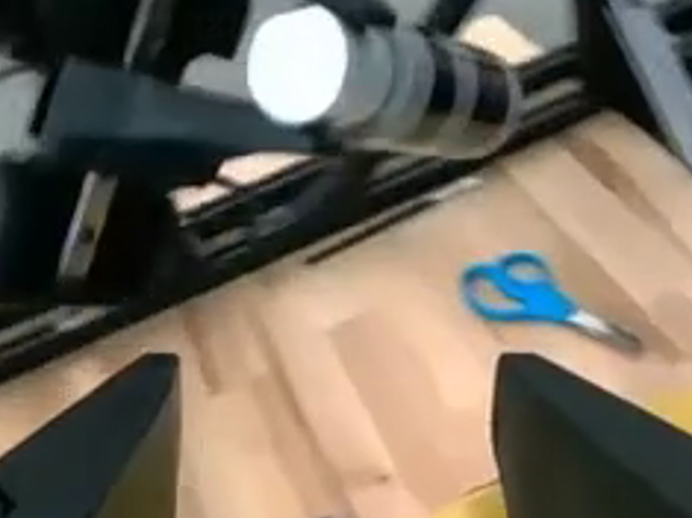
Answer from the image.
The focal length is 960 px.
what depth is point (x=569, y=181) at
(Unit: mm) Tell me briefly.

701 mm.

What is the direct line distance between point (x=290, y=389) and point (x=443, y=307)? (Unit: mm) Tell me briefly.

Roughly 115 mm in a straight line.

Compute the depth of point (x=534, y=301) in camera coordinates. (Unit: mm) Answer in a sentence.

Point (x=534, y=301) sits about 622 mm away.

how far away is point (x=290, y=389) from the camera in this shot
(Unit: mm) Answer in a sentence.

That's 619 mm.

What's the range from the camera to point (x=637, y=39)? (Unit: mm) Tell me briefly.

Roughly 679 mm.

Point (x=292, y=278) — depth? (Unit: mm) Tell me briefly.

694 mm.

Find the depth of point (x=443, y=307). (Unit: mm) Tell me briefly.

641 mm, roughly.

